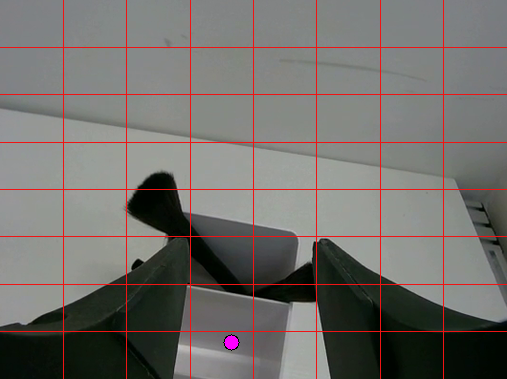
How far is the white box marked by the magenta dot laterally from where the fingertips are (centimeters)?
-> 1.9 cm to the left
